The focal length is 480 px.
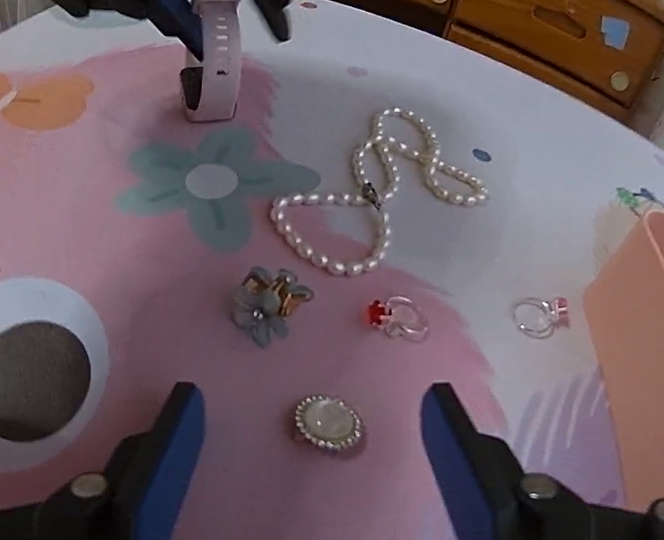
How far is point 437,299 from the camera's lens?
0.549 feet

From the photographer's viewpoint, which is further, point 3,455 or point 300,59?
point 300,59

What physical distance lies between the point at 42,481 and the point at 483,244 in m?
0.179

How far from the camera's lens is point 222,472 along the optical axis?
0.116 metres

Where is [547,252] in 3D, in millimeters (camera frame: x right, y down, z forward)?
(95, -7, 195)

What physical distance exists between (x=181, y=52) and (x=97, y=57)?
5.2 cm

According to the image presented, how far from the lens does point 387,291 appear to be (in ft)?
0.542

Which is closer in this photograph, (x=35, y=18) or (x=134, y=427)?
(x=134, y=427)

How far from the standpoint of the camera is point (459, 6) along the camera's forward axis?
26.11 inches

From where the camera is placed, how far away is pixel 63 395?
12.0cm

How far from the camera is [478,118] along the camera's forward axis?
0.844 feet

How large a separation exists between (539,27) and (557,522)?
2.490 feet

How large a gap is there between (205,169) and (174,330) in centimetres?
7.7

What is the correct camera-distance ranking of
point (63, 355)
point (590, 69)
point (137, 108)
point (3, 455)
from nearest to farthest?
point (3, 455)
point (63, 355)
point (137, 108)
point (590, 69)

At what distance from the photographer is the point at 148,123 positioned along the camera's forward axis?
203mm

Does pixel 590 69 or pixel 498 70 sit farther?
pixel 590 69

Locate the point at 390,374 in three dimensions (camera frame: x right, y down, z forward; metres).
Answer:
(0.018, 0.032, 0.145)

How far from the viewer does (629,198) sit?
0.796 ft

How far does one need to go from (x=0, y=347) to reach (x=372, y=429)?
0.388 feet

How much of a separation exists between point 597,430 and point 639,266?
0.059 metres

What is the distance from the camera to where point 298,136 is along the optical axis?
0.701ft

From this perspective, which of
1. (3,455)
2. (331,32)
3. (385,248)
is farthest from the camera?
(331,32)

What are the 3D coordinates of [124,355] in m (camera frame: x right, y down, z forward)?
(-0.062, 0.026, 0.132)
